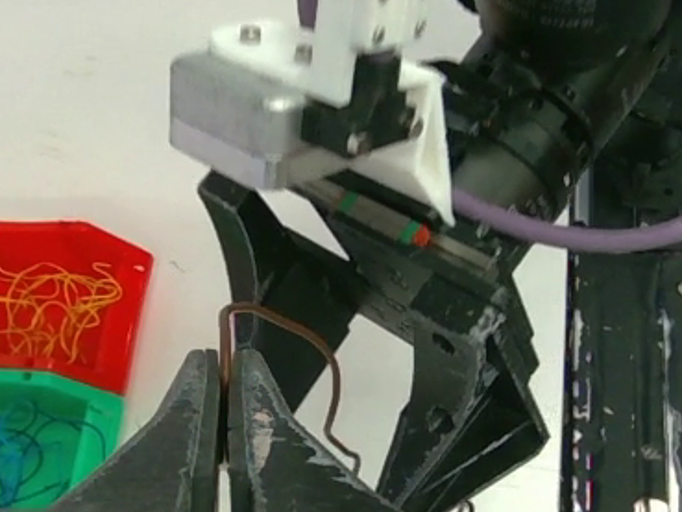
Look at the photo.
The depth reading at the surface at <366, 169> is 0.22 m.
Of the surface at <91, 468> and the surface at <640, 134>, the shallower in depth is the surface at <91, 468>.
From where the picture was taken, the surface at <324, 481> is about 0.09 m away.
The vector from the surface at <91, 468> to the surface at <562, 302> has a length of 0.37 m.
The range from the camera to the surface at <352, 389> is 0.61 m.
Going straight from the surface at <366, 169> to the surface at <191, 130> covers 0.05 m.
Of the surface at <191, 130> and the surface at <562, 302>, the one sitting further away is the surface at <562, 302>.
